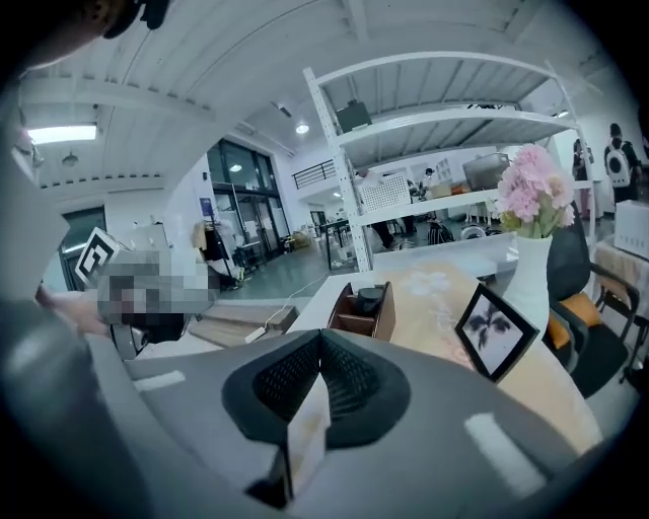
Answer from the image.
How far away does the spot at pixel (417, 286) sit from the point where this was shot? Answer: about 0.47 metres
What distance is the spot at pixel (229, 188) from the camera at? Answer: about 3.88 metres
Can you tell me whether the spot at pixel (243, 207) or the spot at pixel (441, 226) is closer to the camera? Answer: the spot at pixel (441, 226)
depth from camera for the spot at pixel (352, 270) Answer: about 2.21 metres
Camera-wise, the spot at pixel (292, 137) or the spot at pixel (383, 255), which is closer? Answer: the spot at pixel (383, 255)
